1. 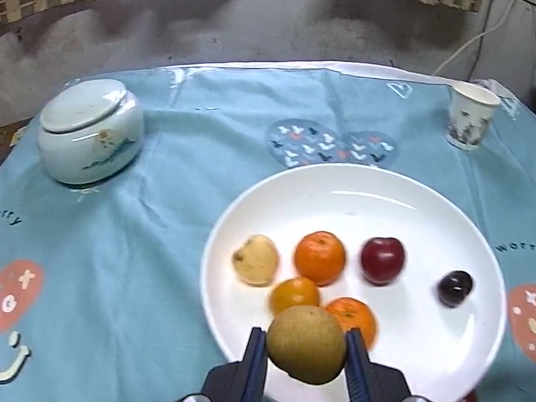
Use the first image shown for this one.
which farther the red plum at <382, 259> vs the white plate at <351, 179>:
The white plate.
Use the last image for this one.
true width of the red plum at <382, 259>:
0.038 metres.
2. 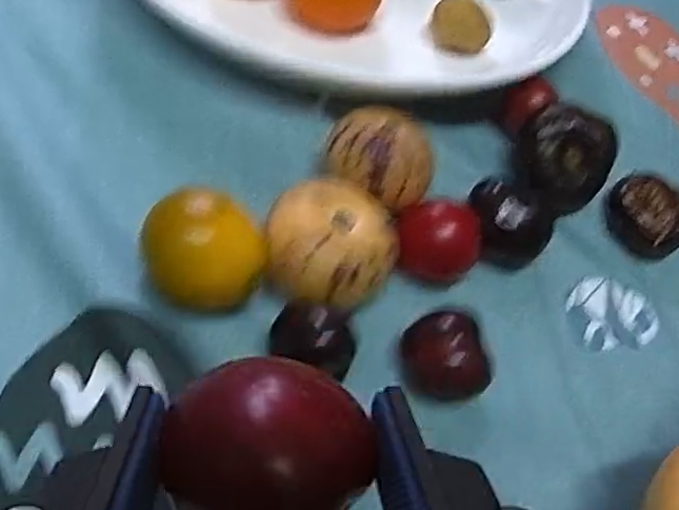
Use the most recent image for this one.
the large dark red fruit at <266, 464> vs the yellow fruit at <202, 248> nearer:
The large dark red fruit.
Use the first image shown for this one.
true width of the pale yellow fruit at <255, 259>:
0.038 metres.
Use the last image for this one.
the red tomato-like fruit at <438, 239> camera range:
0.218 metres.
